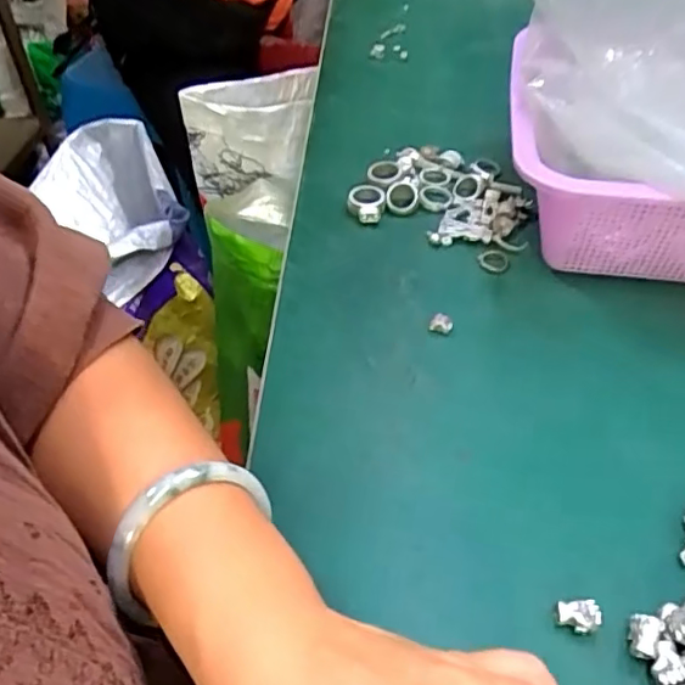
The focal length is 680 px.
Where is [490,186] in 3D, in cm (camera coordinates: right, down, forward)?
(10.6, -10.9, 49.4)

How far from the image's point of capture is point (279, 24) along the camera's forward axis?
3.774 ft

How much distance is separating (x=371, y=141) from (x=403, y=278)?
17.3cm

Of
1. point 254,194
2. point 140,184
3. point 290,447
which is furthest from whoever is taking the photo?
point 140,184

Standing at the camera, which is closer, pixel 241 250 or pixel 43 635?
pixel 43 635

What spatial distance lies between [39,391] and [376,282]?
0.746 feet

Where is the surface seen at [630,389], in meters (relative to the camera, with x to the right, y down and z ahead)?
(0.156, 0.026, 0.364)

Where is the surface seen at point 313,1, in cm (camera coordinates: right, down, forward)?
(-4.5, -54.2, 114.2)

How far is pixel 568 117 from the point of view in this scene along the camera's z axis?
0.394 metres

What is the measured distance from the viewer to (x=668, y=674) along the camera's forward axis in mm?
252

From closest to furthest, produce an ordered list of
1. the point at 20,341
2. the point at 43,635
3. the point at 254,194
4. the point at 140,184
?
the point at 43,635 → the point at 20,341 → the point at 254,194 → the point at 140,184

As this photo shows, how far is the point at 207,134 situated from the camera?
0.742 m

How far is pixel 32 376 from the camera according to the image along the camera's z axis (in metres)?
0.259

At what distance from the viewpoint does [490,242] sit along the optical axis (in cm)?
45.7

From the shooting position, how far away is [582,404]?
14.06 inches

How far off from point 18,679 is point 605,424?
28.9cm

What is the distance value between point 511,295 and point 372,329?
0.296 ft

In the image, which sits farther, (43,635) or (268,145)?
(268,145)

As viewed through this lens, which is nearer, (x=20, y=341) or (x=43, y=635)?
(x=43, y=635)

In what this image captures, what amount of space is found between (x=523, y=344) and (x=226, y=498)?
20.5 cm

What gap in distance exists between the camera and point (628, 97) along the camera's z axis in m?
0.363

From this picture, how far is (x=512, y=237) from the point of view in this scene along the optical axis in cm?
45.9

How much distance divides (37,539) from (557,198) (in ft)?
0.973
